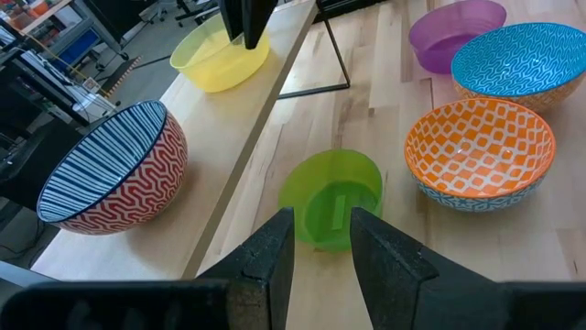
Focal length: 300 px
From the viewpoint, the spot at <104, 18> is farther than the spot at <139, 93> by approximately 2.7 feet.
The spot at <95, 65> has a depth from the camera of 13.1 feet.
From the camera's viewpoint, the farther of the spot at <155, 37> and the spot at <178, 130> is the spot at <155, 37>.
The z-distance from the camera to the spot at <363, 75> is 1.6 feet.
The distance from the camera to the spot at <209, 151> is 0.9 feet.
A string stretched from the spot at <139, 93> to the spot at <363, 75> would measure 10.8 feet.
